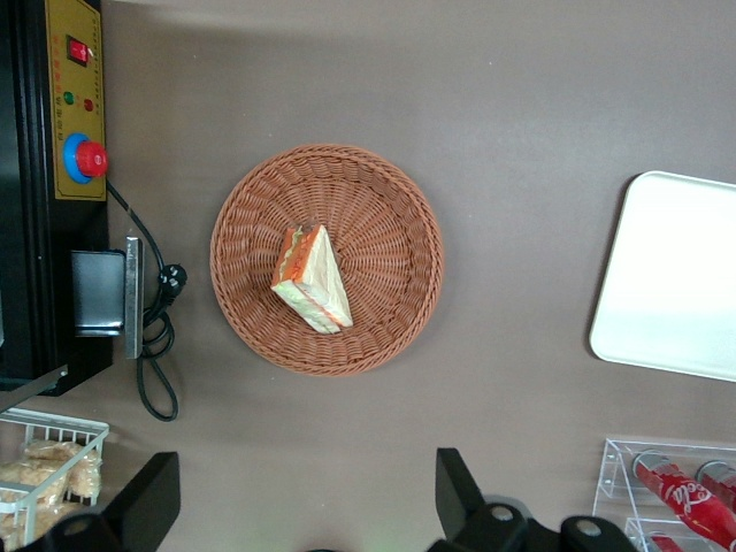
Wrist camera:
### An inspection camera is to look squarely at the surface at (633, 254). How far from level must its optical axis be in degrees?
Approximately 90 deg

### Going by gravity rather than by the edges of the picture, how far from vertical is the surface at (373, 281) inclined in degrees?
Approximately 89 deg

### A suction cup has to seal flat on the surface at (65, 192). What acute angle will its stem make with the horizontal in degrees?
Approximately 1 deg

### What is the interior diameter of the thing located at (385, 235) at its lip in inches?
Approximately 10.7 in

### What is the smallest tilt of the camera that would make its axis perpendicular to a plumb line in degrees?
Approximately 82 deg

